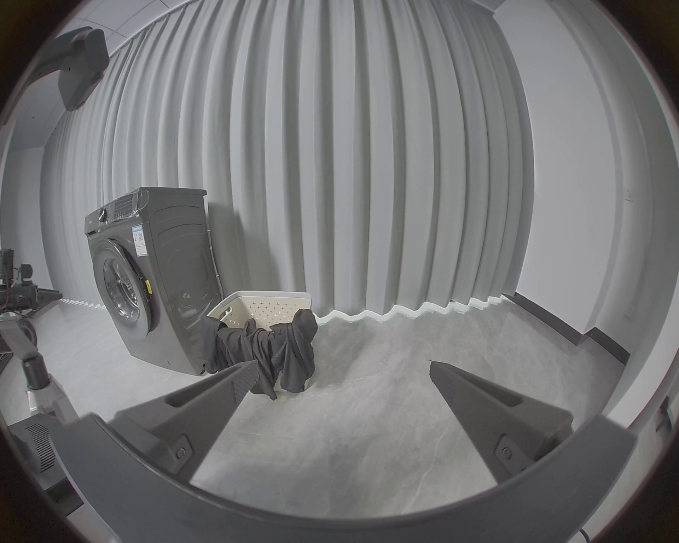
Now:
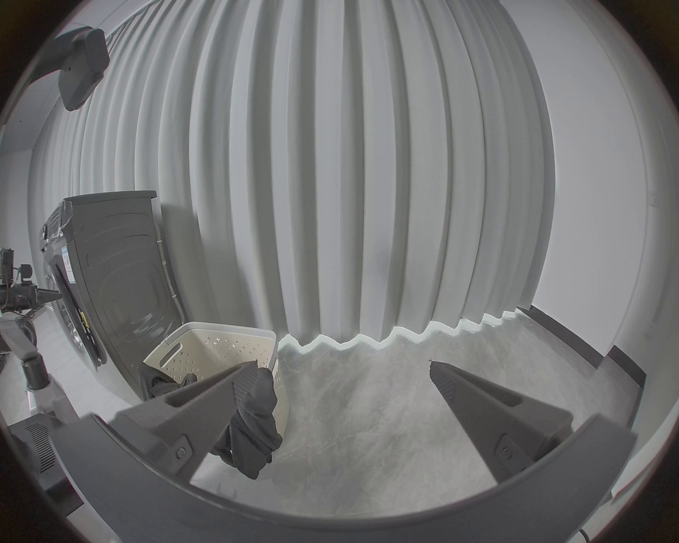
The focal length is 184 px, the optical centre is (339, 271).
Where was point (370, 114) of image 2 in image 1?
[376, 137]
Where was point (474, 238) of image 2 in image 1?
[457, 233]
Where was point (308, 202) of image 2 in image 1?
[328, 204]
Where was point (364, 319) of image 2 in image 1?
[369, 297]
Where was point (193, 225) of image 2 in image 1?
[233, 219]
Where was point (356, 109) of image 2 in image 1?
[365, 133]
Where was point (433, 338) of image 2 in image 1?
[426, 315]
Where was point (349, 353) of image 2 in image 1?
[358, 323]
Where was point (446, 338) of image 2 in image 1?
[437, 315]
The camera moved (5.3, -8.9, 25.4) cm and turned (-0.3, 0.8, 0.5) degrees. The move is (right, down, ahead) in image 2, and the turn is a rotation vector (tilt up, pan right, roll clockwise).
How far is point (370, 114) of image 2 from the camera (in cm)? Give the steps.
Same point in image 1: (376, 137)
Lens distortion: too large to triangulate
Estimated depth ~ 63.3 cm
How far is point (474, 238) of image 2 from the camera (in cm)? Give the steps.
Same point in image 1: (457, 233)
Lens distortion: too large to triangulate
Estimated depth ~ 80.1 cm
